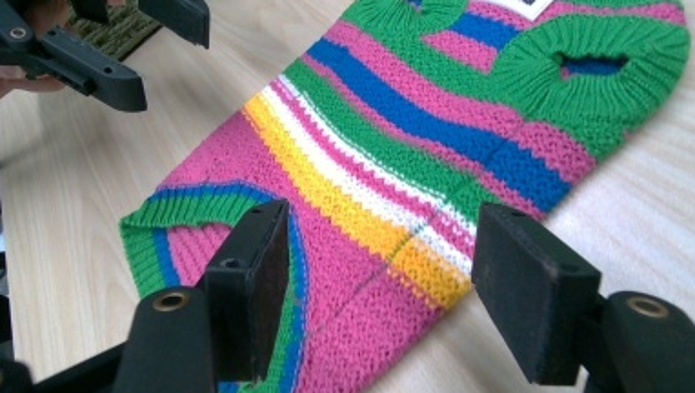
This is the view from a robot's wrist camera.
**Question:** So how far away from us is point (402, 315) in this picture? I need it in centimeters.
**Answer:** 13.9 centimetres

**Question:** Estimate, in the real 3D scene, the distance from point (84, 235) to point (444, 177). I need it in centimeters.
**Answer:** 22.5 centimetres

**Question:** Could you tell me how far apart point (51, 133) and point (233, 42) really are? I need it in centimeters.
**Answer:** 18.3 centimetres

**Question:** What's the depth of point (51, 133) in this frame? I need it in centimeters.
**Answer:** 32.9 centimetres

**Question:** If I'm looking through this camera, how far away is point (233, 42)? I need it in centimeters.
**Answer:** 28.3 centimetres

